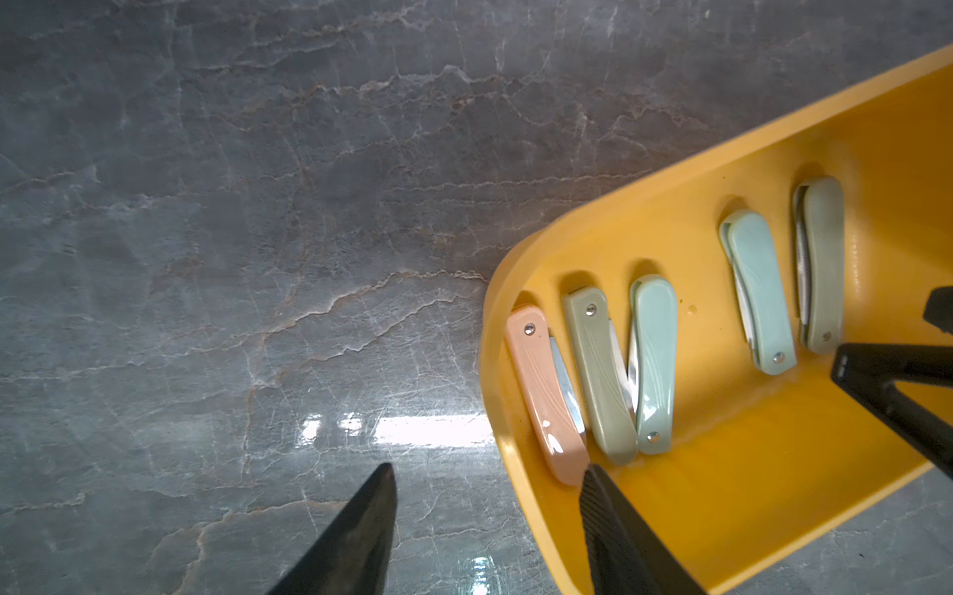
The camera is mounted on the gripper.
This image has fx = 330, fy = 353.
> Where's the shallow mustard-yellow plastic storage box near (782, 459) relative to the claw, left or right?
right
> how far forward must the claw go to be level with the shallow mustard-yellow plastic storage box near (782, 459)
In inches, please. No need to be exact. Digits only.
2
